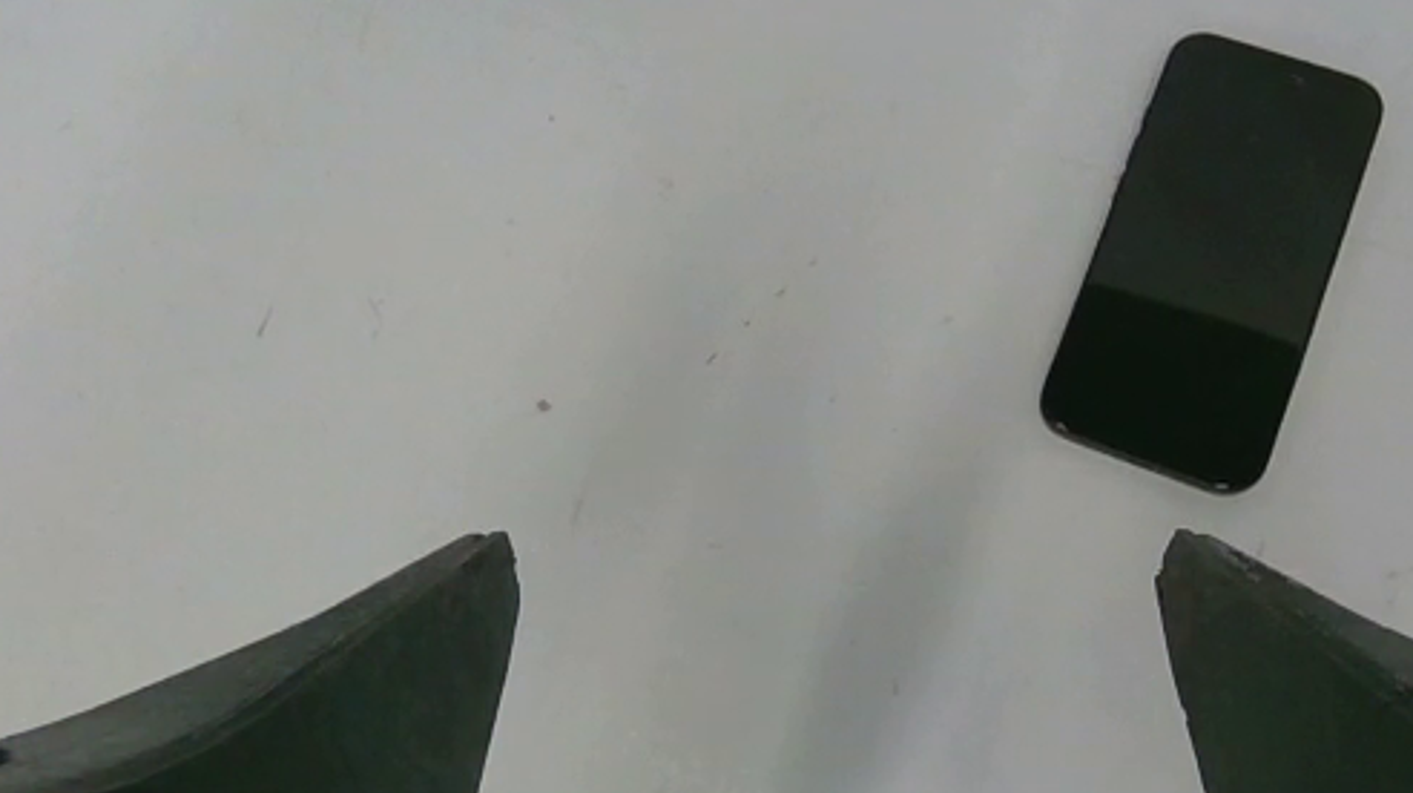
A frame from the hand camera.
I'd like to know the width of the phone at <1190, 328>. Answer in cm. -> 6.9
